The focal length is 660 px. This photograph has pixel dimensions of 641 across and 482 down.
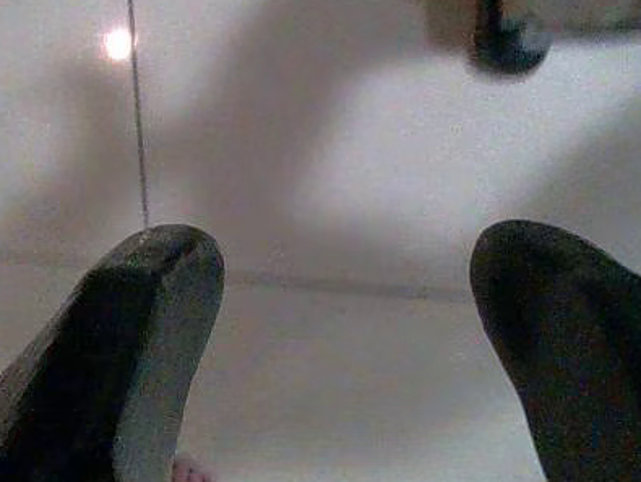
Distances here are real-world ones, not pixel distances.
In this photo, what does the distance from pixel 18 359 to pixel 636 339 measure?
65 millimetres

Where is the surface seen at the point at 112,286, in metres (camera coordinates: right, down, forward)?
(-0.024, 0.005, 0.075)

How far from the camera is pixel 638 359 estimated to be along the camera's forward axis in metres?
0.07

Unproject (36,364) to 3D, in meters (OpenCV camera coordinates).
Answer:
(-0.028, 0.012, 0.066)

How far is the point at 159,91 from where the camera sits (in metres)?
0.59

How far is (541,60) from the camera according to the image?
1.762 feet

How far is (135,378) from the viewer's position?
0.214 feet

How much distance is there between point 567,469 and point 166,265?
0.178 ft

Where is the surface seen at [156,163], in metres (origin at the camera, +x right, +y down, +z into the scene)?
(-0.156, -0.074, 0.621)

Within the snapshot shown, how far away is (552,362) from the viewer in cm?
8.5

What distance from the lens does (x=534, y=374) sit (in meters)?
0.09

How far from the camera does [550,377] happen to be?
0.09m

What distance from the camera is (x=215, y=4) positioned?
0.55 meters

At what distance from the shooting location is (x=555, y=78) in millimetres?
570
